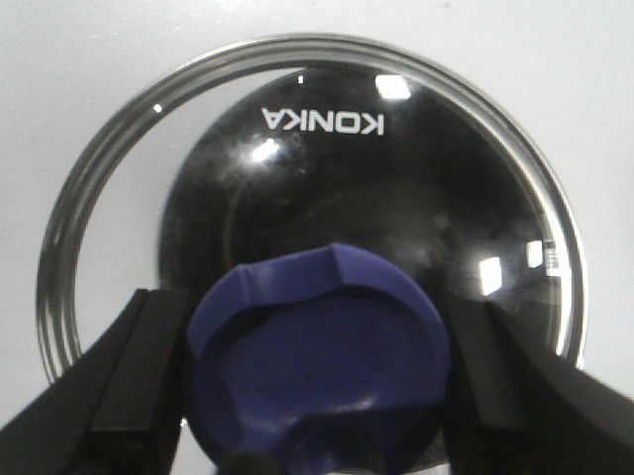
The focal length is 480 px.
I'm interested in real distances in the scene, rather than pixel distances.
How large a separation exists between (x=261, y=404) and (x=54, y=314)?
0.367ft

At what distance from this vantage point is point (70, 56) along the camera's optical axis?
0.28 meters

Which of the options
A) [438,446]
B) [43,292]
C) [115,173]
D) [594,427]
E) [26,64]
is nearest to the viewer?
[594,427]

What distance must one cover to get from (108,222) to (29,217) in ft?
0.20

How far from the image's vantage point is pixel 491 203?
189 millimetres

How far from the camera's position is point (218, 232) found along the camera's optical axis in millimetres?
187

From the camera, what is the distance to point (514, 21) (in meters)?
0.27

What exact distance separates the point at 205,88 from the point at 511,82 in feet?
0.58

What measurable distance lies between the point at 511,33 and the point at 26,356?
340 millimetres

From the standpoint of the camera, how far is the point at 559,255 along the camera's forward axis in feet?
0.62

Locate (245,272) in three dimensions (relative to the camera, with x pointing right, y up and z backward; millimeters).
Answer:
(-14, -11, -92)

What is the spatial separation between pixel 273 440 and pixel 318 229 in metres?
0.10

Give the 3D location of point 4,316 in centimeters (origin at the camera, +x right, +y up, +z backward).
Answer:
(-18.7, -6.0, -29.2)

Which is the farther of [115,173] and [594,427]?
[115,173]

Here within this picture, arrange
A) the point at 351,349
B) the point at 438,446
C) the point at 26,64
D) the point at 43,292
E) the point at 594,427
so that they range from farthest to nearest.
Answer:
the point at 26,64 > the point at 43,292 > the point at 438,446 > the point at 351,349 > the point at 594,427

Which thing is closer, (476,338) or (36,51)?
(476,338)

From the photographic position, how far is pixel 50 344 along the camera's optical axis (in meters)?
0.17

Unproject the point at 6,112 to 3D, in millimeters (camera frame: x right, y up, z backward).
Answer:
(-181, 60, -284)

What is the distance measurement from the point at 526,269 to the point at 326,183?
0.278ft

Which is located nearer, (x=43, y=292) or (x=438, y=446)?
(x=438, y=446)

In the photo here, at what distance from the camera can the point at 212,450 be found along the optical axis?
0.304 ft

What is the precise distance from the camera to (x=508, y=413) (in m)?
0.08

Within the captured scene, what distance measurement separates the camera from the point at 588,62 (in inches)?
10.80
